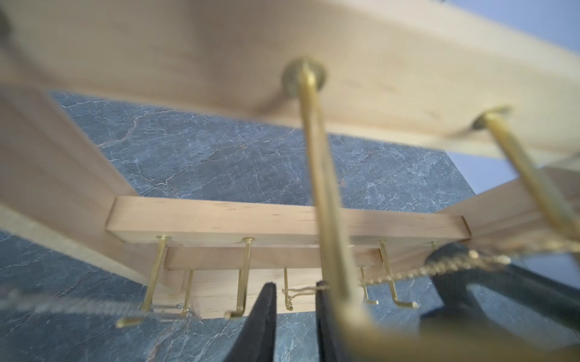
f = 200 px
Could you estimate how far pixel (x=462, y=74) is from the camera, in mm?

49 millimetres

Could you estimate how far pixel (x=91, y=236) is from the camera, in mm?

81 millimetres

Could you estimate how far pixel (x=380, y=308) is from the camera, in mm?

277 millimetres

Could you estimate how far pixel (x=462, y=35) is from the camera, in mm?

43 millimetres

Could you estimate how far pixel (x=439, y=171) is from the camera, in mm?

450 millimetres

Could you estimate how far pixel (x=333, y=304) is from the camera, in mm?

74 millimetres

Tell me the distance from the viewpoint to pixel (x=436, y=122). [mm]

61 millimetres

